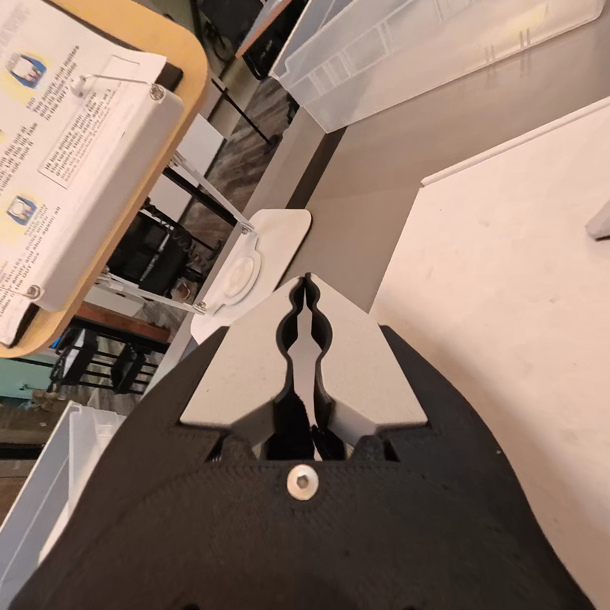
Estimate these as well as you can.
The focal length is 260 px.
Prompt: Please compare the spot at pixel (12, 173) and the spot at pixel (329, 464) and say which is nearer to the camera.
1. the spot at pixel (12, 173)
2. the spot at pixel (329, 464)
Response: 2

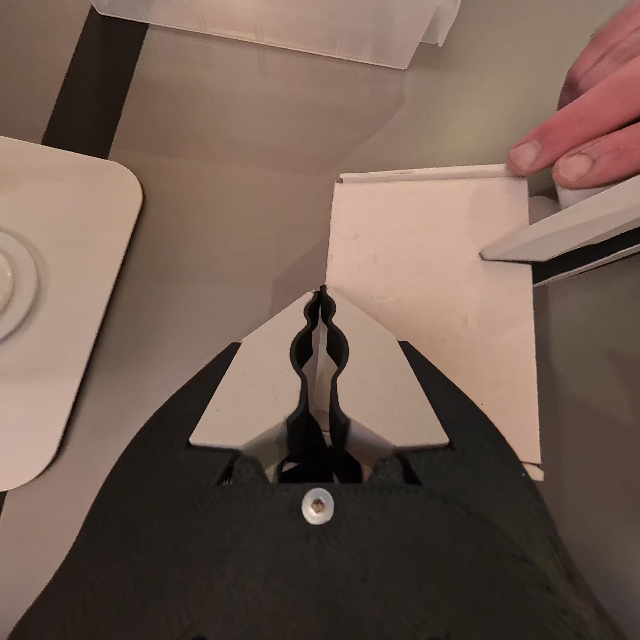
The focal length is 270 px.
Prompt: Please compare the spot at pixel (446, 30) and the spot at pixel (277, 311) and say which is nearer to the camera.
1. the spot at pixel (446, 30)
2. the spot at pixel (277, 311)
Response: 2

